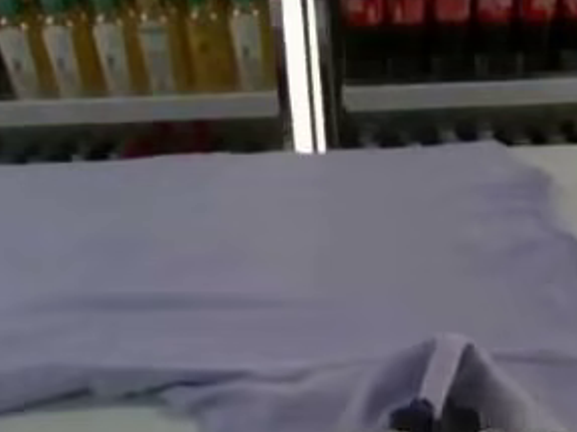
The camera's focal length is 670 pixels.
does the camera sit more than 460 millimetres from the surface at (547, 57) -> Yes
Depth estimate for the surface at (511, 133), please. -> 1277 millimetres
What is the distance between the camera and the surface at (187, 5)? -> 1138 millimetres
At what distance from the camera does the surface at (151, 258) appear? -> 461 millimetres
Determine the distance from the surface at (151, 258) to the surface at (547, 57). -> 856 millimetres
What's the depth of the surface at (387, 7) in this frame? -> 1077 millimetres
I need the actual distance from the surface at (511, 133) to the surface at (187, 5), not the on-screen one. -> 629 millimetres
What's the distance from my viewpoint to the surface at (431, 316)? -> 359 millimetres
